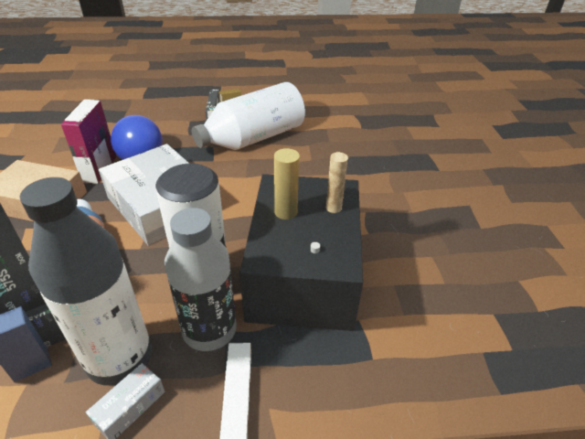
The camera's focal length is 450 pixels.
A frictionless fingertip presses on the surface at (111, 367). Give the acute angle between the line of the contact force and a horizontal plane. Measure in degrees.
roughly 0 degrees
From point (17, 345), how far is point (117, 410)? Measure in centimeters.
roughly 10.0 centimetres
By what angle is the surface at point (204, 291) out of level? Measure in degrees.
roughly 90 degrees
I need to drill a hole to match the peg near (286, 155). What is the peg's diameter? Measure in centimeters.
roughly 2.3 centimetres
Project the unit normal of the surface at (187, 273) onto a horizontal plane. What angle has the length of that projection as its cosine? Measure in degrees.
roughly 25 degrees
